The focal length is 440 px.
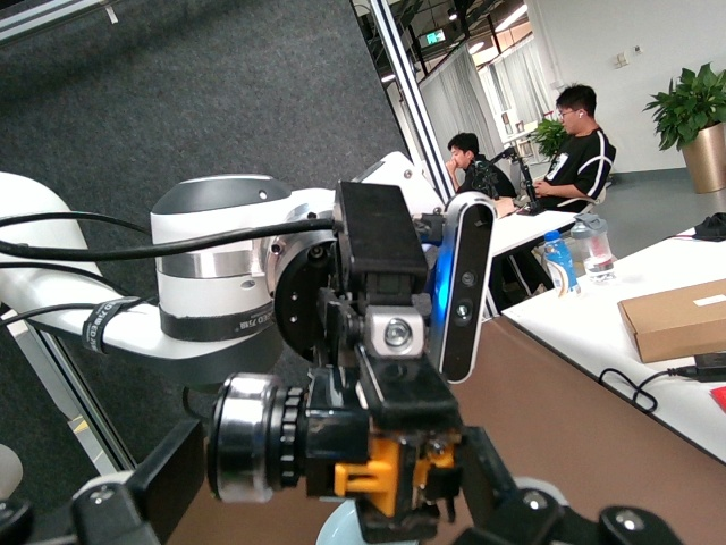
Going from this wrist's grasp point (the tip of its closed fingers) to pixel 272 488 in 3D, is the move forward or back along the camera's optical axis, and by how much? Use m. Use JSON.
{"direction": "back", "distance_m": 0.023}

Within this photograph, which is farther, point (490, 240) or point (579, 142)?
point (579, 142)

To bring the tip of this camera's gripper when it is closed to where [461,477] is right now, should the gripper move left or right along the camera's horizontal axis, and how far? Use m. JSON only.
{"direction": "right", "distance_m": 0.042}

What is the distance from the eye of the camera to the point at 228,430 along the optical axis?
138 millimetres

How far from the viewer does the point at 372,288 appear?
0.533 ft

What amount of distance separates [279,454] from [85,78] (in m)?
1.374

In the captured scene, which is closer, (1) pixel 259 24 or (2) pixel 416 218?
(2) pixel 416 218

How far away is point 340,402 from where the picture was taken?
0.493 ft

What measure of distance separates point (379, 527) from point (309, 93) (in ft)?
4.096

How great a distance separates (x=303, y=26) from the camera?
47.21 inches

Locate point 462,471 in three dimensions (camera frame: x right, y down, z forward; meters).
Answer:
(0.031, 0.064, 0.143)

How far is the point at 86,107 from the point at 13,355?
26.97 inches

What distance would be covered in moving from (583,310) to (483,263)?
3.459ft

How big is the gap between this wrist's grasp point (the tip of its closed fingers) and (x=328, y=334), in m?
0.045

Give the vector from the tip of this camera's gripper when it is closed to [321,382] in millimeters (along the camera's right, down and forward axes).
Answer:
(-6, -20, 0)

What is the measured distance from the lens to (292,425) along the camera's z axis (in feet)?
0.468

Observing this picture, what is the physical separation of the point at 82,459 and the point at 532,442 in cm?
119.3

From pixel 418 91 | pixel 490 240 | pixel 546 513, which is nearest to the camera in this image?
pixel 546 513

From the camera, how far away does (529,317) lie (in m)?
1.209

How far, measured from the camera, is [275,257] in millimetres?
263

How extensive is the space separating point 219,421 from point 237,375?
21 mm

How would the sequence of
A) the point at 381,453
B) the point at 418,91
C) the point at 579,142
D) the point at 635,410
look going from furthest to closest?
the point at 579,142
the point at 418,91
the point at 635,410
the point at 381,453

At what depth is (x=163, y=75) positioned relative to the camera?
1.185m

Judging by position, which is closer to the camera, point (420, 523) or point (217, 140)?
point (420, 523)

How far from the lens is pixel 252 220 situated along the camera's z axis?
0.290 metres

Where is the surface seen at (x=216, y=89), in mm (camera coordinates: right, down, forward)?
(-415, -514, 1208)

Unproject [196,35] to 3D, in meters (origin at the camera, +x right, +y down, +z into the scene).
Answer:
(-0.459, -0.648, 1.180)
